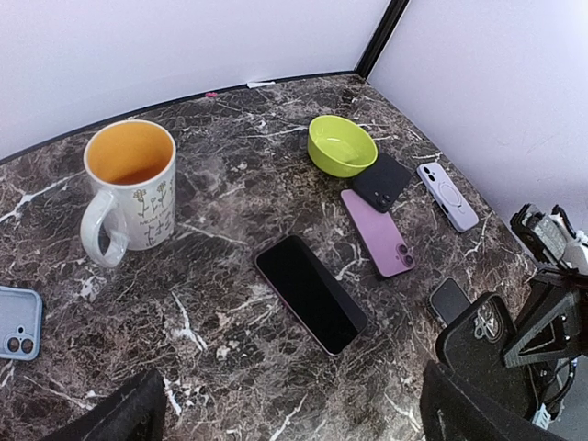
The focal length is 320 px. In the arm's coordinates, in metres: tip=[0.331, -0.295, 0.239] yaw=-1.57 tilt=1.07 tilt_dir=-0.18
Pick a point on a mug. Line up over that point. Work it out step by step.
Mug: pixel (130, 158)
Going straight down, the gripper lands at: (222, 407)
Error right in the picture ≈ -0.131 m
Error up in the picture ≈ 0.222 m
Picture right, in the arm's axes = (cos(yaw), sin(yaw)) = (cos(-1.57), sin(-1.57)) = (0.001, -1.000)
Picture up, in the arm's axes = (-sin(yaw), cos(yaw)) = (1.000, 0.001)
Move = error right × picture right + error up × picture up = -0.131 × (0.001, -1.000) + 0.222 × (1.000, 0.001) = (0.222, 0.131) m
New position = tip + move = (0.331, -0.295) + (0.222, 0.131) = (0.553, -0.164) m
Distance to move = √(0.222² + 0.131²) = 0.258 m
Lined up already (within 0.02 m)? 0.258 ≥ 0.02, so no
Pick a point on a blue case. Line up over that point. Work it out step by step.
Blue case: pixel (21, 305)
Going straight down, the gripper lands at: (222, 407)
Error right in the picture ≈ -0.230 m
Error up in the picture ≈ 0.062 m
Picture right, in the arm's axes = (cos(yaw), sin(yaw)) = (cos(-1.57), sin(-1.57)) = (0.001, -1.000)
Picture up, in the arm's axes = (-sin(yaw), cos(yaw)) = (1.000, 0.001)
Move = error right × picture right + error up × picture up = -0.230 × (0.001, -1.000) + 0.062 × (1.000, 0.001) = (0.062, 0.230) m
New position = tip + move = (0.331, -0.295) + (0.062, 0.230) = (0.393, -0.065) m
Distance to move = √(0.062² + 0.230²) = 0.238 m
Lined up already (within 0.02 m)? 0.238 ≥ 0.02, so no
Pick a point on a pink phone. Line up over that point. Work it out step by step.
Pink phone: pixel (378, 231)
Going straight down, the gripper lands at: (222, 407)
Error right in the picture ≈ 0.201 m
Error up in the picture ≈ 0.235 m
Picture right, in the arm's axes = (cos(yaw), sin(yaw)) = (cos(-1.57), sin(-1.57)) = (0.001, -1.000)
Picture up, in the arm's axes = (-sin(yaw), cos(yaw)) = (1.000, 0.001)
Move = error right × picture right + error up × picture up = 0.201 × (0.001, -1.000) + 0.235 × (1.000, 0.001) = (0.235, -0.201) m
New position = tip + move = (0.331, -0.295) + (0.235, -0.201) = (0.566, -0.496) m
Distance to move = √(0.235² + (-0.201)²) = 0.309 m
Lined up already (within 0.02 m)? 0.309 ≥ 0.02, so no
